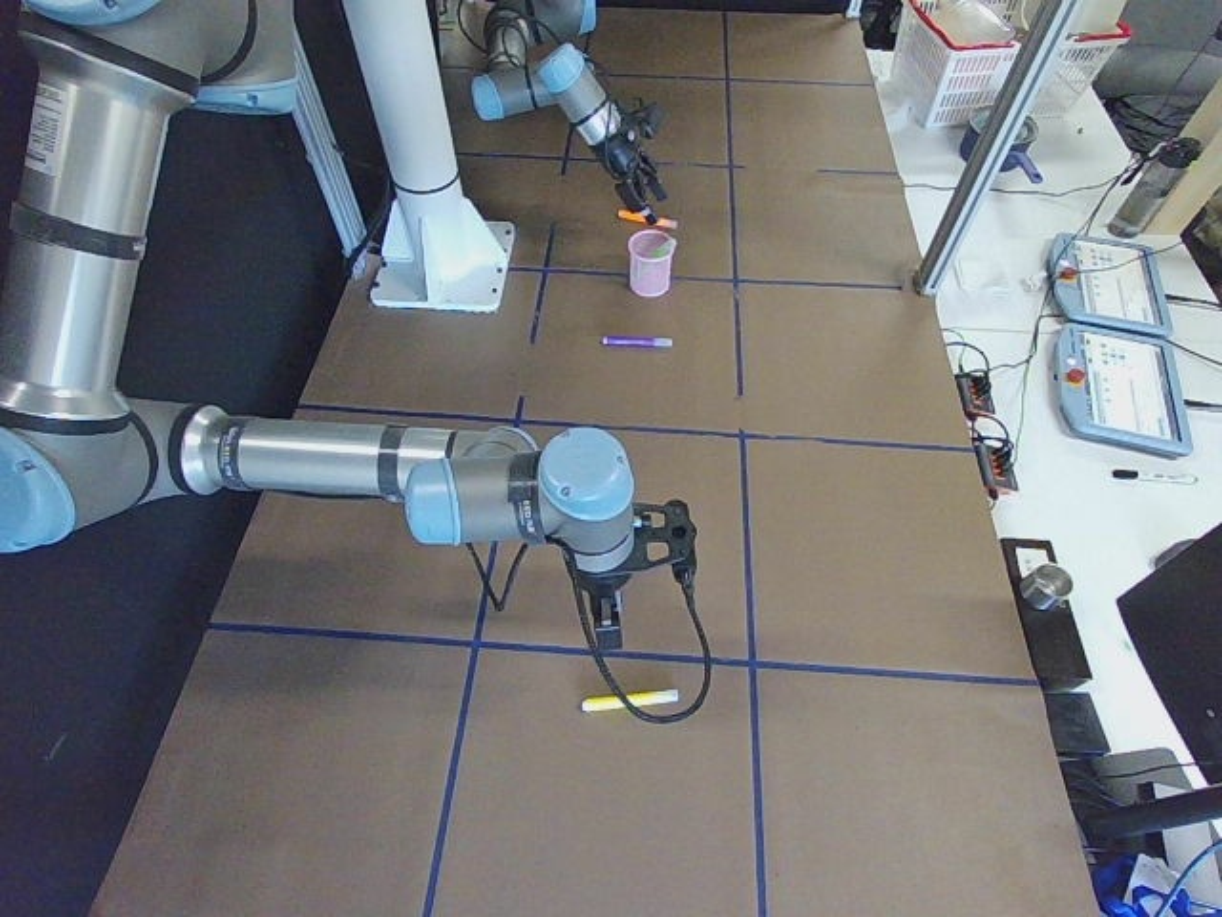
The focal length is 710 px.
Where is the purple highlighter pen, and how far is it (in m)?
(610, 339), 1.360 m
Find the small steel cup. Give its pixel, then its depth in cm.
(1045, 585), 108.4 cm
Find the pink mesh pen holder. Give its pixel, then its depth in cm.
(650, 262), 139.6 cm
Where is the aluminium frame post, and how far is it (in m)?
(1041, 31), 1.026 m
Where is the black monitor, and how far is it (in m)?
(1173, 616), 0.909 m
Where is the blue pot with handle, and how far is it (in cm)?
(1026, 140), 185.0 cm
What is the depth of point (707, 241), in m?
1.54
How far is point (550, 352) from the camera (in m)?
1.35
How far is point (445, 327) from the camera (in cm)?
139.0
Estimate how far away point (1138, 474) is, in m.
1.31
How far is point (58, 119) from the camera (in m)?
0.53
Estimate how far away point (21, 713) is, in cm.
82.4
